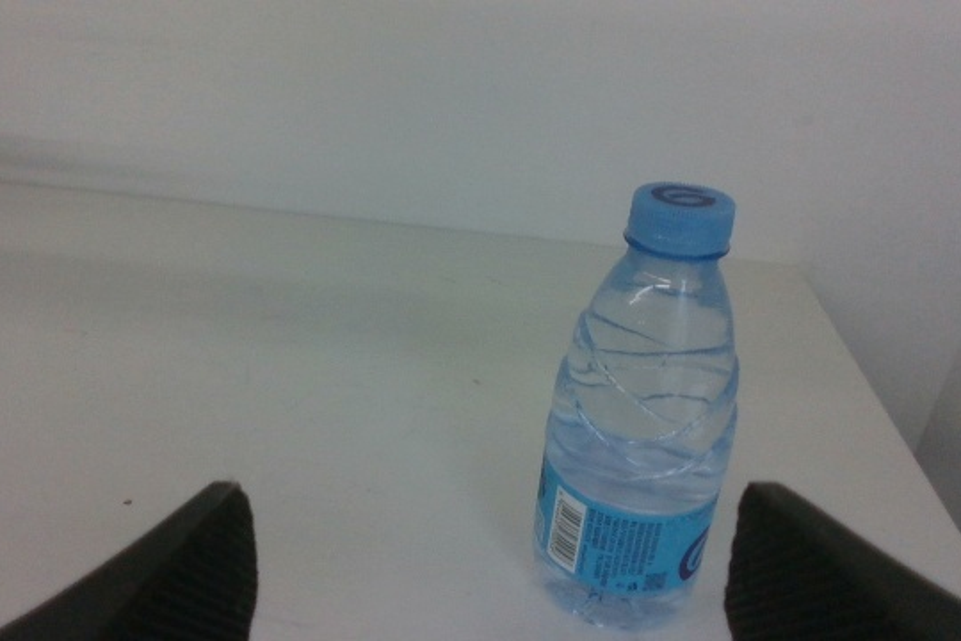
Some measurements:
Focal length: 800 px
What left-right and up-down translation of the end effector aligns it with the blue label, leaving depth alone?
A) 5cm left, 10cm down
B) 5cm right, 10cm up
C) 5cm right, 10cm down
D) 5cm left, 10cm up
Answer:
C)
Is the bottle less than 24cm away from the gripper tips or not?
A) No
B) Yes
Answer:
B)
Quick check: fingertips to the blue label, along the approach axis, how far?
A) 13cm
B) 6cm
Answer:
A)
